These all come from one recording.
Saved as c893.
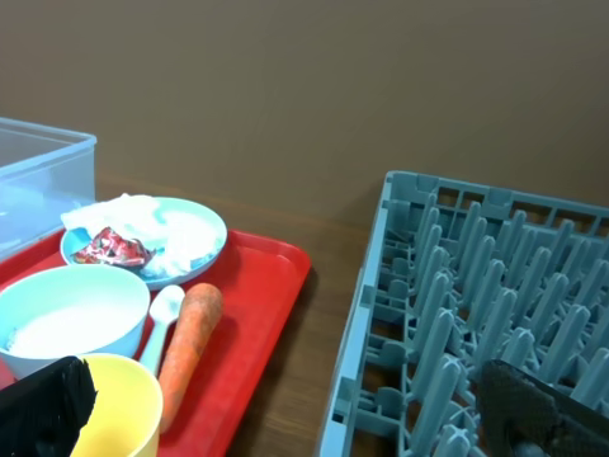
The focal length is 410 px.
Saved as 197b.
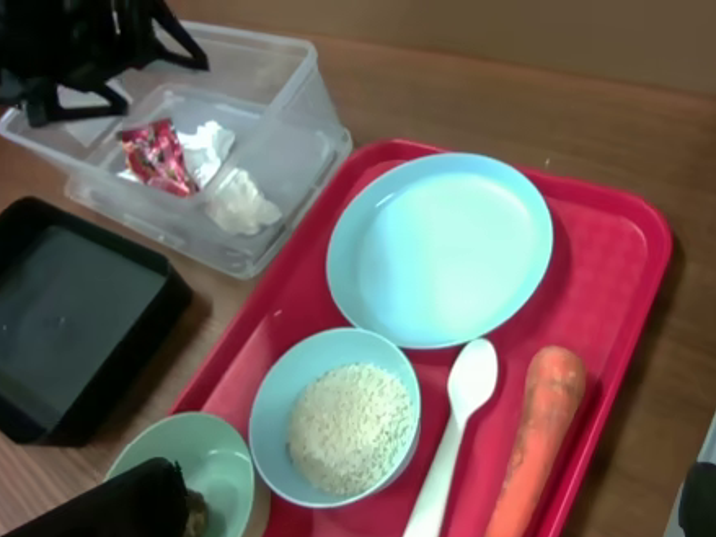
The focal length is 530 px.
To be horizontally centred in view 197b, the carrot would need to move left.
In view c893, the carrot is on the left.
